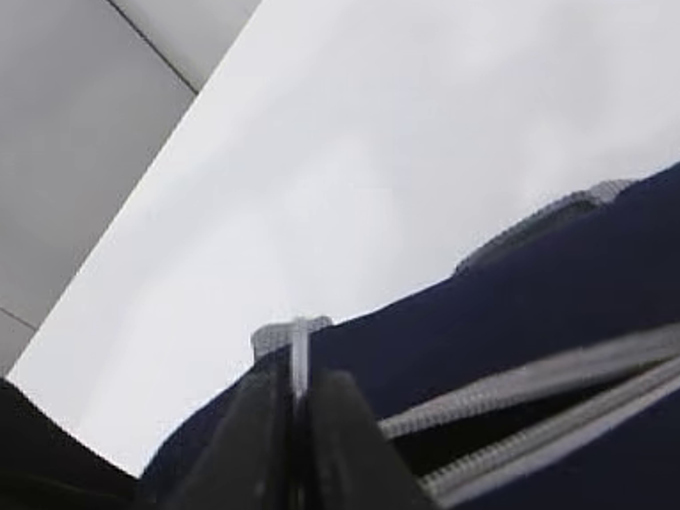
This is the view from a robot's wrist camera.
Question: I'd like the distance from the camera to the surface at (93, 71).
Answer: 116.3cm.

Question: I'd like the distance from the camera to the surface at (219, 226).
Answer: 67.3cm.

Question: I'd like the distance from the camera to the surface at (364, 95).
Answer: 66.3cm.

Question: I'd like the distance from the camera to the surface at (537, 203).
Answer: 52.6cm.

Question: I'd like the distance from the camera to the surface at (16, 95).
Answer: 108.7cm.

Question: I'd like the distance from the camera to the surface at (148, 365).
Answer: 63.1cm.

